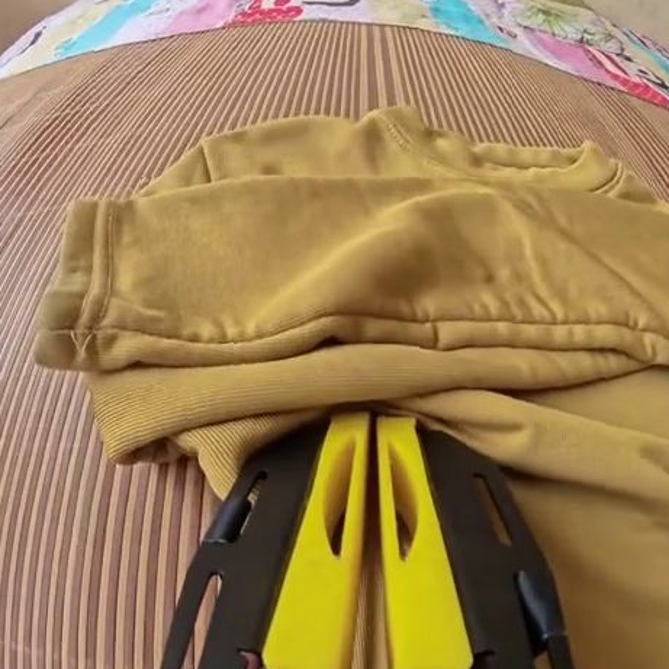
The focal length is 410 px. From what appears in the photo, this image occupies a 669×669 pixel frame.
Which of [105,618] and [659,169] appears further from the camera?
[659,169]

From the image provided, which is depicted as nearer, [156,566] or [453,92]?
[156,566]

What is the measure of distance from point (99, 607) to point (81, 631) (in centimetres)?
1.6

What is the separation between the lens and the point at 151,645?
13.1 cm

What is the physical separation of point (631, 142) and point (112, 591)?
699 millimetres

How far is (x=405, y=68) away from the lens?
0.47 metres

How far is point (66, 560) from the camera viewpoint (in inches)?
5.94

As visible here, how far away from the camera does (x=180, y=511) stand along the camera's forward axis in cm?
16.7

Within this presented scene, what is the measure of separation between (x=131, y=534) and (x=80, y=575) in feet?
0.11

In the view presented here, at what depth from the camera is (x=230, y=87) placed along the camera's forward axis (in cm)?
41.5

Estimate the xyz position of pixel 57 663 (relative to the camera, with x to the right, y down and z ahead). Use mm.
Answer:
(-136, 139, 122)

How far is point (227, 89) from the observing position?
1.372 feet

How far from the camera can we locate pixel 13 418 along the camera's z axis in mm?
194

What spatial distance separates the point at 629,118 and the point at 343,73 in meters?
0.45

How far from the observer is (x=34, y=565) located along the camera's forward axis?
14.9 centimetres

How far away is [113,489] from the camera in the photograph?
17.2 centimetres

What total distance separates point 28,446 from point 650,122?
0.87 metres

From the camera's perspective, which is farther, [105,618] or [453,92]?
[453,92]

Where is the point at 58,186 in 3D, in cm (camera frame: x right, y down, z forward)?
(-25.0, -14.5, 32.3)

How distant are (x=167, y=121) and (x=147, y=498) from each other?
1.208 feet

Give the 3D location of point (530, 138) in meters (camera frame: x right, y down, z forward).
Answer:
(0.201, -0.221, 0.391)
